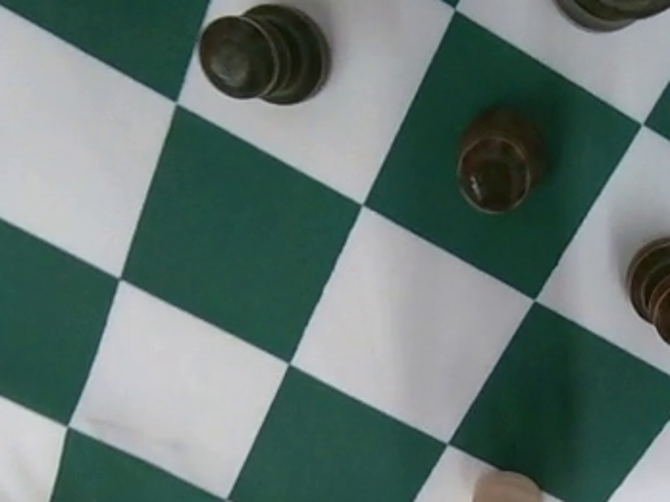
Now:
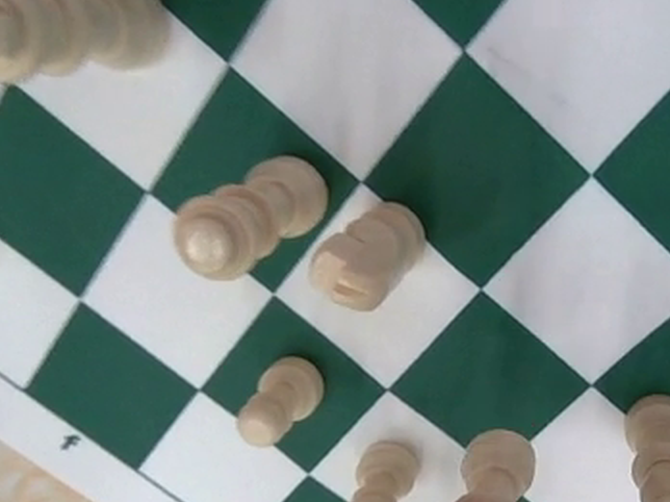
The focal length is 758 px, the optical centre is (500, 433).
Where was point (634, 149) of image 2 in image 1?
[257, 469]
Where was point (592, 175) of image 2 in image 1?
[230, 497]
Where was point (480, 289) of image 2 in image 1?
out of view
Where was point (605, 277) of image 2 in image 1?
out of view
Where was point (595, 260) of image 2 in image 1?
out of view
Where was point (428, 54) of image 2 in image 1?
[43, 432]
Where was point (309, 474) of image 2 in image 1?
out of view
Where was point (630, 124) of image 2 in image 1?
[244, 450]
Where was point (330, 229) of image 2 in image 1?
out of view
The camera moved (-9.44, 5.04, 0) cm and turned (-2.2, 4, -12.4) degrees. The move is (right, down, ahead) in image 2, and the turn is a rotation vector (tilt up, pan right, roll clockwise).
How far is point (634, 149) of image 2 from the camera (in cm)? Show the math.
In image 1: (257, 469)
Lens distortion: small
Without the rotation = (257, 469) rotated by (2.2, -4, 12.4) degrees = (199, 380)
Parallax in x = 199 - 634 = -435 px
Pixels from centre = 199 - 500 = -301 px
Depth = (focal length * move right - pixels from centre * move ahead) / parallax = (758 * (-9.44) - (-301) * 0) / (-435) = (-7155.52 - 0) / (-435) = -7155.52 / (-435) = 16.4 cm
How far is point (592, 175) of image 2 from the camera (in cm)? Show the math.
In image 1: (230, 497)
Lens distortion: small
Without the rotation = (230, 497) rotated by (2.2, -4, 12.4) degrees = (165, 403)
Parallax in x = 165 - 592 = -427 px
Pixels from centre = 165 - 500 = -335 px
Depth = (focal length * move right - pixels from centre * move ahead) / parallax = (758 * (-9.44) - (-335) * 0) / (-427) = (-7155.52 - 0) / (-427) = -7155.52 / (-427) = 16.8 cm
